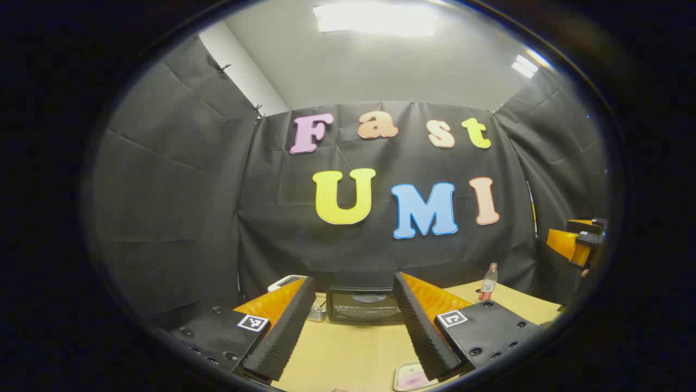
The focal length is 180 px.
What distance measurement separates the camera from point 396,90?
1.924m

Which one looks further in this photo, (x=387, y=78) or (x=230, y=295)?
(x=387, y=78)

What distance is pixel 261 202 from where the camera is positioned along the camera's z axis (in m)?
0.976

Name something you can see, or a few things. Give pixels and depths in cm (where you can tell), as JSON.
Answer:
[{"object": "table", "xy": [353, 348]}, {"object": "toaster", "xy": [286, 282]}, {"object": "bottle", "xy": [488, 282]}, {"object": "oven", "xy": [365, 306], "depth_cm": 52.3}, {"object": "tray", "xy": [411, 377]}]

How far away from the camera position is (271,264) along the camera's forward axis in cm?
90.7

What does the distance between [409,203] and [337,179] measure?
0.420m

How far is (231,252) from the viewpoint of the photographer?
79.3 cm

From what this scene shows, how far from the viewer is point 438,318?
6.4 centimetres

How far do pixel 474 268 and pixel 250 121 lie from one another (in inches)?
76.65

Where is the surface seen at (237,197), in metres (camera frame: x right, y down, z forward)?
(-0.698, -0.017, 0.933)

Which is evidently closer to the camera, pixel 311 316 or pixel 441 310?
pixel 441 310

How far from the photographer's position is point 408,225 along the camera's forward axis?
2.819 feet

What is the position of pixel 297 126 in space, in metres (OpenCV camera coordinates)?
(-0.383, -0.619, 1.146)

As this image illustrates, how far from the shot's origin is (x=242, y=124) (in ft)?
3.311

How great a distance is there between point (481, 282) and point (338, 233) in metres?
0.910

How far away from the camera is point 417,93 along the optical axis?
1901mm

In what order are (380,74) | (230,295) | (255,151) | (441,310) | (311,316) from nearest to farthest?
1. (441,310)
2. (311,316)
3. (230,295)
4. (255,151)
5. (380,74)

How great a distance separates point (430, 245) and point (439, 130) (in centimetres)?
85.0
